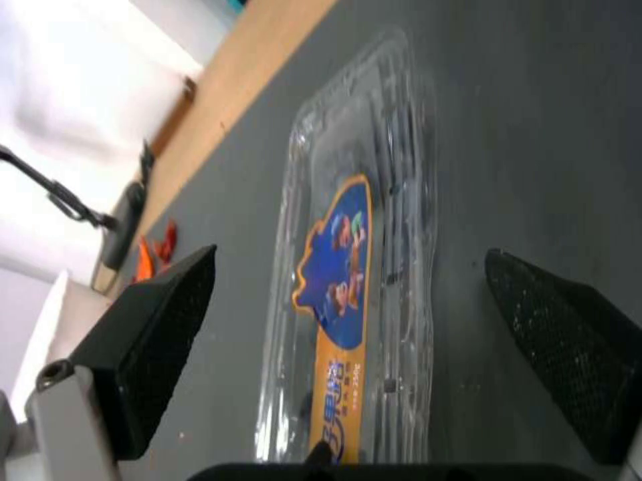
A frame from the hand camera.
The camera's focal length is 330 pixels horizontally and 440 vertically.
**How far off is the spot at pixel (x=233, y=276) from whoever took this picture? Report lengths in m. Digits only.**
0.314

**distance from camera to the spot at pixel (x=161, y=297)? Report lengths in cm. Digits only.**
8.6

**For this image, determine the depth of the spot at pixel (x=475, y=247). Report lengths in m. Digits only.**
0.156

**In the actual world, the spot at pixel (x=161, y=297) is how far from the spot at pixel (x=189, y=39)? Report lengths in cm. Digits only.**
66.6

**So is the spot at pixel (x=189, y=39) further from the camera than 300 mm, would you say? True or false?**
True

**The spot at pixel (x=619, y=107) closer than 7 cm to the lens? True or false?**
False

